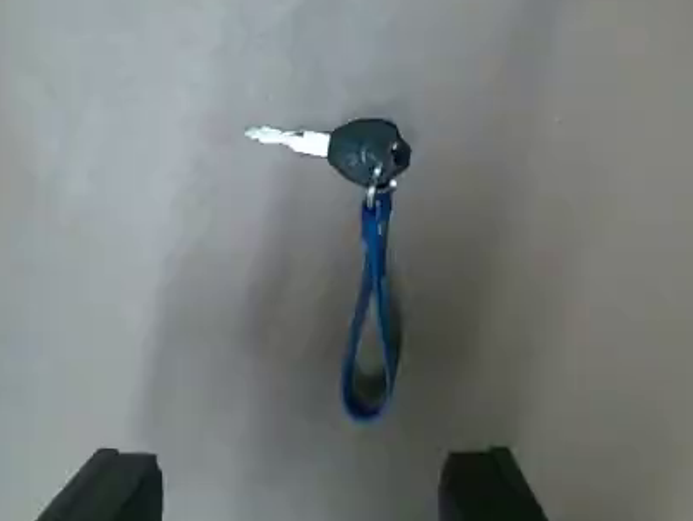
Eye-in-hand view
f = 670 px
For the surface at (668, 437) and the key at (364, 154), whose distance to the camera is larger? the surface at (668, 437)
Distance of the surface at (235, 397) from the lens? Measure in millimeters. 295 millimeters
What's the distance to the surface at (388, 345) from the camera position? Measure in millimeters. 290 millimeters
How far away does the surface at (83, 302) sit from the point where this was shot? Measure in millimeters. 283 millimeters
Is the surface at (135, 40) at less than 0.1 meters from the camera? no
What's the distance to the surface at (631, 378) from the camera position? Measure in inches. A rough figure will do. 12 inches
